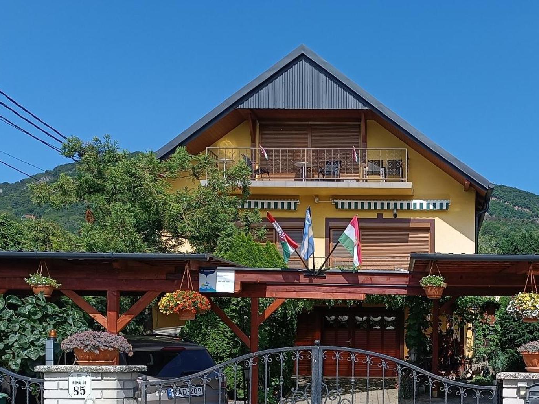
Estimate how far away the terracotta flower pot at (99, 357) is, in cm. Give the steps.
Edge pixels: (74, 356), (119, 358)
True size ≈ 38.6 cm
Size in pixels = √((119 - 74)² + (358 - 356)²) = 45 px
Focal length ≈ 680 px
Depth = focal length · true size / size in pixels = 680 · 38.6 / 45 = 583.3 cm
